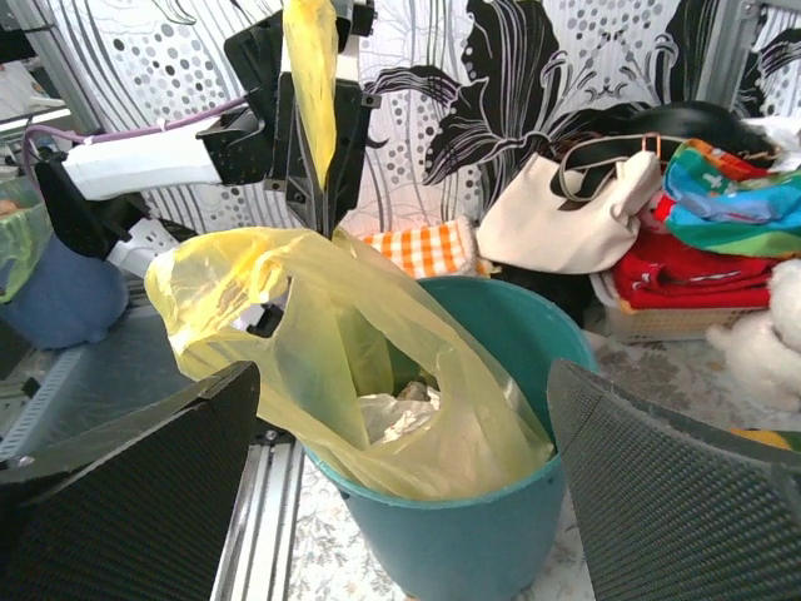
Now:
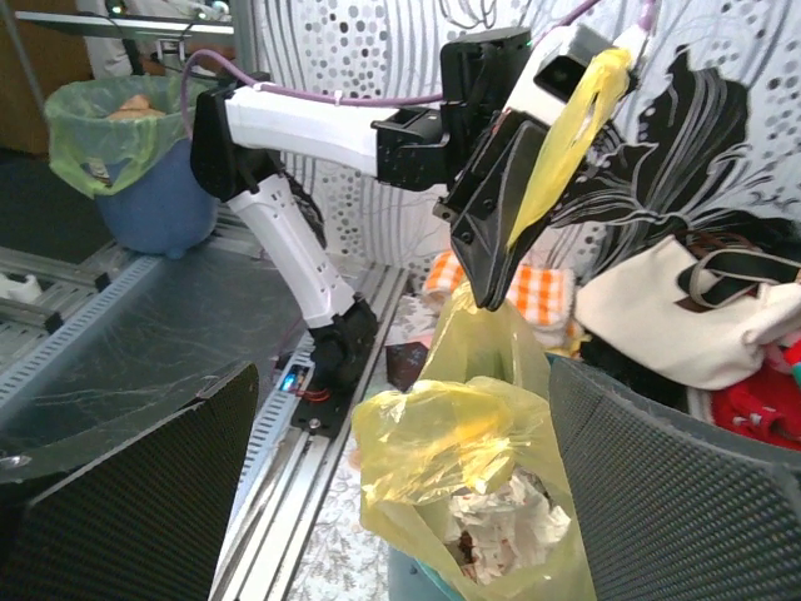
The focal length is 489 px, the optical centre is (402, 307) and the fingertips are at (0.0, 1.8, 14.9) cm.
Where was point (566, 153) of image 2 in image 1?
[313, 84]
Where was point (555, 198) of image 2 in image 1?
[333, 128]
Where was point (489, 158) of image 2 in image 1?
[284, 121]
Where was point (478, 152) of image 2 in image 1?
[275, 120]
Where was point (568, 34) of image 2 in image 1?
out of view
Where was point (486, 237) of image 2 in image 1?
[308, 189]
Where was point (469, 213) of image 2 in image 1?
[291, 175]
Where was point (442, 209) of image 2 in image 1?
[270, 182]
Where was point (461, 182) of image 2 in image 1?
[275, 152]
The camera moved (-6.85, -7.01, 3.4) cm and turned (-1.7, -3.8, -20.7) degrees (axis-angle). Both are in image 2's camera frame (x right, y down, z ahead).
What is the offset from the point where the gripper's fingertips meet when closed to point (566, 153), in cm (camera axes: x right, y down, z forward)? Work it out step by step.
In image 1: (313, 84)
Lens distortion: small
With the camera's turn undone = (313, 84) rotated by (1.7, 3.8, 20.7) degrees = (432, 56)
Disparity in x = 432 - 566 = -134 px
Pixels from centre = 432 - 402 = 30 px
Depth = (focal length * move right - pixels from centre * move ahead) / disparity = (489 * (-6.85) - 30 * 3.4) / (-134) = (-3349.65 - 102) / (-134) = -3451.65 / (-134) = 25.8 cm
Right of the camera = (x - centre x) * depth / focal length = (566 - 402) * 25.8 / 489 = 8.7 cm
Down from the camera = (y - centre y) * depth / focal length = (153 - 307) * 25.8 / 489 = -8.1 cm
Offset = (right, down, depth) - fingertips = (8.7, -8.1, 25.8) - (0.0, 1.8, 14.9) = (8.7, -9.9, 10.9) cm
If I closed now, would that point be between the fingertips? no
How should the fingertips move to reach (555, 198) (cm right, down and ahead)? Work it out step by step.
In image 1: (333, 128)
Lens distortion: small
With the camera's turn undone = (333, 128) rotated by (1.7, 3.8, 20.7) degrees = (435, 105)
Disparity in x = 435 - 555 = -120 px
Pixels from centre = 435 - 402 = 33 px
Depth = (focal length * move right - pixels from centre * move ahead) / disparity = (489 * (-6.85) - 33 * 3.4) / (-120) = (-3349.65 - 112.2) / (-120) = -3461.85 / (-120) = 28.8 cm
Right of the camera = (x - centre x) * depth / focal length = (555 - 402) * 28.8 / 489 = 9.0 cm
Down from the camera = (y - centre y) * depth / focal length = (198 - 307) * 28.8 / 489 = -6.4 cm
Offset = (right, down, depth) - fingertips = (9.0, -6.4, 28.8) - (0.0, 1.8, 14.9) = (9.0, -8.2, 13.9) cm
If I closed now, would that point be between the fingertips? no
